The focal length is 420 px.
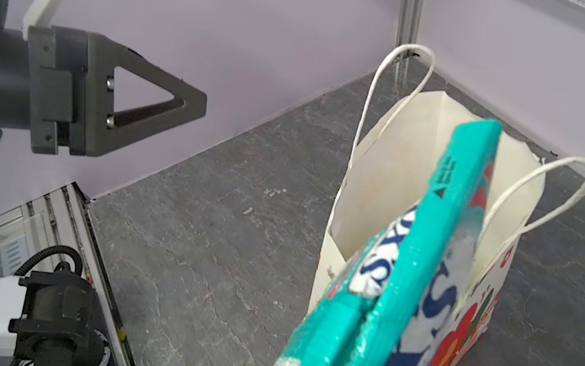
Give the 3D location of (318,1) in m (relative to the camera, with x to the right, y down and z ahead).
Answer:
(0.046, -0.307, 0.780)

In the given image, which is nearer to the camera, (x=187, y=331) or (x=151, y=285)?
(x=187, y=331)

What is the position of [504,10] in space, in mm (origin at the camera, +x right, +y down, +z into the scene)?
(353, -268, 726)

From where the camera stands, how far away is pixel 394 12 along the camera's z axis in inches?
34.97

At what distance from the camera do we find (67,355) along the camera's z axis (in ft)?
1.373

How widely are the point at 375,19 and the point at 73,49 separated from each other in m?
0.745

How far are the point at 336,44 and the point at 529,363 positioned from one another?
2.029 feet

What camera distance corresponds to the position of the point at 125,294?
583mm

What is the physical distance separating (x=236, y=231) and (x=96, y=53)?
1.415ft

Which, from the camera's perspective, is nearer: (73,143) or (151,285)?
(73,143)

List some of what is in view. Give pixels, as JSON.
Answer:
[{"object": "cord handle", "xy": [566, 207]}]

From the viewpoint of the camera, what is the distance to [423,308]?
0.324 feet

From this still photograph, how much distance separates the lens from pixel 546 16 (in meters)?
0.671

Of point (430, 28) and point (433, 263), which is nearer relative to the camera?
point (433, 263)

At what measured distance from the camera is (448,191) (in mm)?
106

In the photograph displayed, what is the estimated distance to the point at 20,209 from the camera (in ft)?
2.299

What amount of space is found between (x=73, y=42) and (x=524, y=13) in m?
0.703

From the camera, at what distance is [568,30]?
2.128 feet
